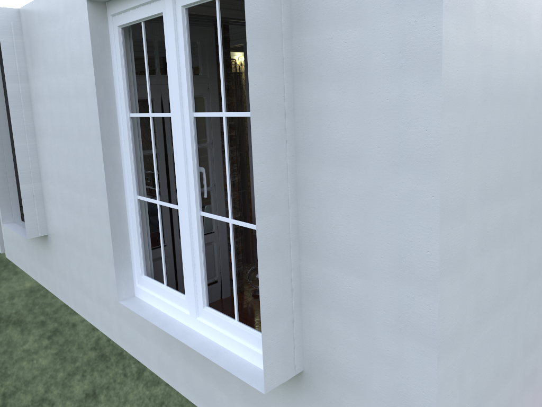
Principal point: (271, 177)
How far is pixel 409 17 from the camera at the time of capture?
5.40ft

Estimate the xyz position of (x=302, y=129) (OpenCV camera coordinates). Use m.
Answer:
(0.14, -0.22, 2.10)

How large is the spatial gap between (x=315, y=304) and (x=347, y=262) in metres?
0.32

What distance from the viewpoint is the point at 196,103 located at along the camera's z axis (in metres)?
4.43

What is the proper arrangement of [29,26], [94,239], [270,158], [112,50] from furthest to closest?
[29,26]
[94,239]
[112,50]
[270,158]

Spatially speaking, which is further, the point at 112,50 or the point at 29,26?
the point at 29,26

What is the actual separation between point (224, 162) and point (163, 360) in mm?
1963

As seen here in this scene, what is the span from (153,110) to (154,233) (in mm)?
1107

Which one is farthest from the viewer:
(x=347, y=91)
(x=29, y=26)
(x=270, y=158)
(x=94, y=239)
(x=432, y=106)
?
(x=29, y=26)

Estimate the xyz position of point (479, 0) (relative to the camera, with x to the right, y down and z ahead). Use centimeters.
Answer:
(77, -65, 173)

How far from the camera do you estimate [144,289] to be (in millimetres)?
3209

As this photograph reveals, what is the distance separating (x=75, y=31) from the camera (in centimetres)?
372

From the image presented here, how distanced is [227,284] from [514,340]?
120 inches

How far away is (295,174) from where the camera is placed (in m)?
2.16

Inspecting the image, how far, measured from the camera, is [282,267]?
2155mm

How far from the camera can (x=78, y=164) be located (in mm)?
4103

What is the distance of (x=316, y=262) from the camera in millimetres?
2152

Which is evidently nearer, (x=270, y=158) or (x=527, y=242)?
(x=270, y=158)

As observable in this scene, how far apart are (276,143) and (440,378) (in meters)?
1.14

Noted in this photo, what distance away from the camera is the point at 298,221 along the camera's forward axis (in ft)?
7.22

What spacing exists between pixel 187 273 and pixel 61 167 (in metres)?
2.32

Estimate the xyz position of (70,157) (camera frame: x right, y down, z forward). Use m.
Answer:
(-1.81, -0.18, 4.22)
